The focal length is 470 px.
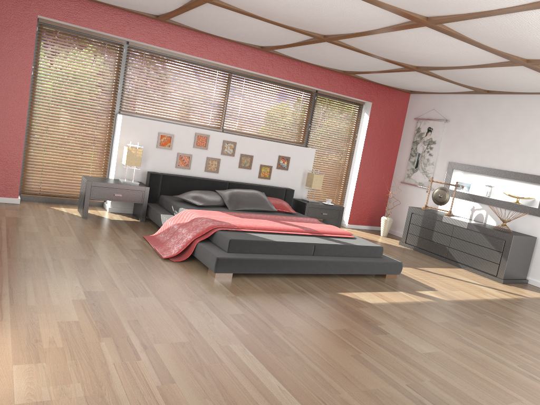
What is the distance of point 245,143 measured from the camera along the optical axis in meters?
6.51

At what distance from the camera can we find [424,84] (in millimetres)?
6393

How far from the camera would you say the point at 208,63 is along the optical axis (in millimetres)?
6289

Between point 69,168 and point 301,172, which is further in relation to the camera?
point 301,172

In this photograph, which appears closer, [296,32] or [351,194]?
[296,32]

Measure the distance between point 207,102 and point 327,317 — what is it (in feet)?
12.8

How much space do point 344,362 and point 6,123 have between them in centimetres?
448

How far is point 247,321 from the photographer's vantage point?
3.13 metres

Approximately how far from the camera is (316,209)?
6.80 m

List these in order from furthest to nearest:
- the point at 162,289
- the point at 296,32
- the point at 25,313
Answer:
the point at 296,32 → the point at 162,289 → the point at 25,313

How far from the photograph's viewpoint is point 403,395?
8.22 ft

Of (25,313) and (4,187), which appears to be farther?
(4,187)

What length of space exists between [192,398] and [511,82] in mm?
4950

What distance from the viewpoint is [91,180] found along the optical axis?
5.28 metres

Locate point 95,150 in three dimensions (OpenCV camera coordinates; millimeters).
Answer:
(-2175, -648, 5836)

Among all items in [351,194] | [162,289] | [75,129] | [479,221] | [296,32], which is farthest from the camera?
[351,194]

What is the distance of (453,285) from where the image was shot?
5.16 m

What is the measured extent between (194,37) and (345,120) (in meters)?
2.84

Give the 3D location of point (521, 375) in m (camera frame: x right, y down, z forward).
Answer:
(1.64, 1.13, 3.05)

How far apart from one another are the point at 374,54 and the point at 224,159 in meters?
2.38

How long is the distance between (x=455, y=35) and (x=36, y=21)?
430 cm

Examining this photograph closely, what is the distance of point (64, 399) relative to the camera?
1.95m

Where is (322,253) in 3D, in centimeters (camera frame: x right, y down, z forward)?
(52, 50, 462)
